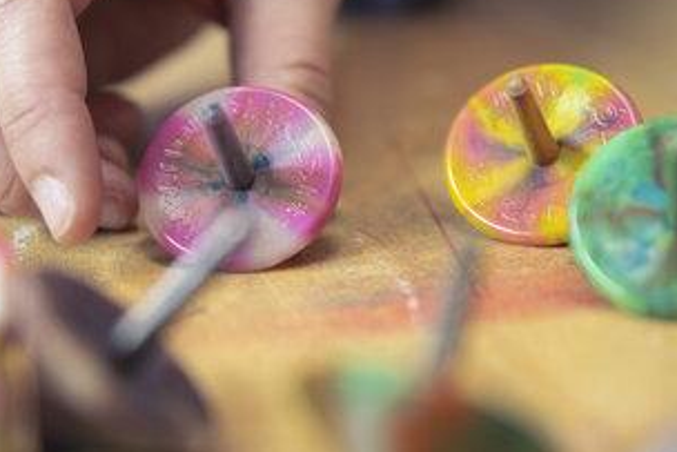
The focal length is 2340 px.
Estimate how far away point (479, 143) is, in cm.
45.1
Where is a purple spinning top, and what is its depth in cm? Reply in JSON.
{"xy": [241, 174], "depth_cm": 43.7}
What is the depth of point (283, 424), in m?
0.374
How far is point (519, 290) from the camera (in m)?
0.421
